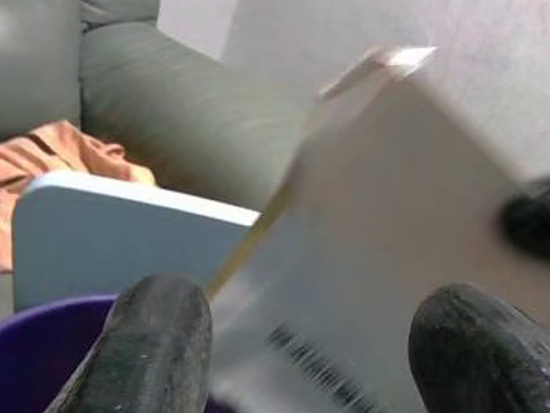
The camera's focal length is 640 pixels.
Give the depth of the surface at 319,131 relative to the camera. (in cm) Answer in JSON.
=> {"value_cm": 26.1}
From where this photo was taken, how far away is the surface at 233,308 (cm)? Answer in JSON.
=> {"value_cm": 30.7}
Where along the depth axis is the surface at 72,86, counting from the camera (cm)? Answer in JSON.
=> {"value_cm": 102.4}
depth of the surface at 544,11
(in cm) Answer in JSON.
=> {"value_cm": 103.6}
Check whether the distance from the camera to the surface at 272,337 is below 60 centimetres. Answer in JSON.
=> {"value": true}
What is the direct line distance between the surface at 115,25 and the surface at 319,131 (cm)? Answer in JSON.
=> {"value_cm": 91.5}
